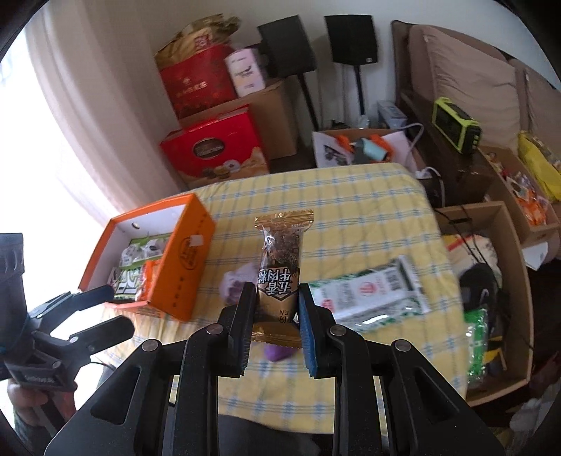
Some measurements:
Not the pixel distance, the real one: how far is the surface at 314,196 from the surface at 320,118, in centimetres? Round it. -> In the real scene, the surface at 314,196 and the surface at 320,118 are separated by 67 centimetres, point to point.
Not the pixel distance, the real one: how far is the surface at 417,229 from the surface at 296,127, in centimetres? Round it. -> In the real scene, the surface at 417,229 and the surface at 296,127 are separated by 75 centimetres, point to point.
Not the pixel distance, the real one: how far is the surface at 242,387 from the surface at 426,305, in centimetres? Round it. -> In the real scene, the surface at 242,387 and the surface at 426,305 are separated by 22 centimetres, point to point.
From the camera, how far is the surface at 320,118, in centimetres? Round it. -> The distance between the lens and the surface at 320,118 is 83 centimetres.
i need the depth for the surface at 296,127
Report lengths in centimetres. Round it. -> The z-distance from the camera to the surface at 296,127 is 84 centimetres.
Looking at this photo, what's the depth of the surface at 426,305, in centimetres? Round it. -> Looking through the camera, the surface at 426,305 is about 18 centimetres away.
